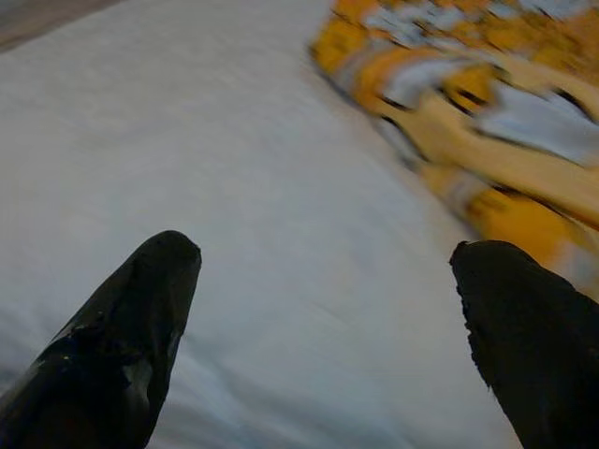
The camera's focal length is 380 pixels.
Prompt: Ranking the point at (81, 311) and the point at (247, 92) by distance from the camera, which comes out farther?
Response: the point at (247, 92)

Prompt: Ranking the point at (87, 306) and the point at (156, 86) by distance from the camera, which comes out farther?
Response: the point at (156, 86)

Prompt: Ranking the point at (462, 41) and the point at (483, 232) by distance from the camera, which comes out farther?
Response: the point at (462, 41)

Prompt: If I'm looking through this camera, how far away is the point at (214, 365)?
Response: 28.8 cm

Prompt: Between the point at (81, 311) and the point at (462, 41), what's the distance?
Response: 72.2 cm

